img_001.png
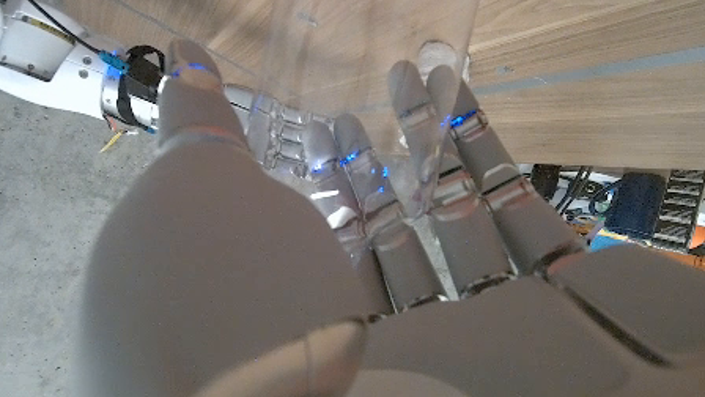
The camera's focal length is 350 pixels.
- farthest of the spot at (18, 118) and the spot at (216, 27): spot at (18, 118)
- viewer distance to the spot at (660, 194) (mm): 625
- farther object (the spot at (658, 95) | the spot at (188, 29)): spot at (188, 29)
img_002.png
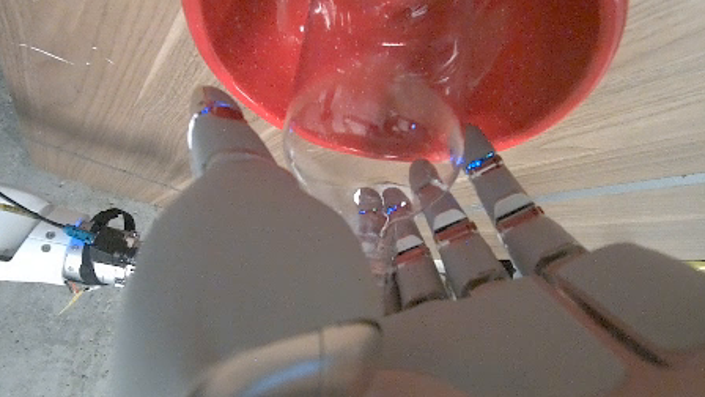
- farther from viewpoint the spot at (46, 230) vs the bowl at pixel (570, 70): spot at (46, 230)
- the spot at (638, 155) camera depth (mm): 275
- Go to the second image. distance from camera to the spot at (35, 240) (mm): 328
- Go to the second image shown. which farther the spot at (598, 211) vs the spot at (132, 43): spot at (598, 211)
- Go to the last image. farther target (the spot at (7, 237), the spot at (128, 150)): spot at (128, 150)
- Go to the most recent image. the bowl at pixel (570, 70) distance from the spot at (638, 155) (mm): 188
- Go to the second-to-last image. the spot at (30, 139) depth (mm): 629
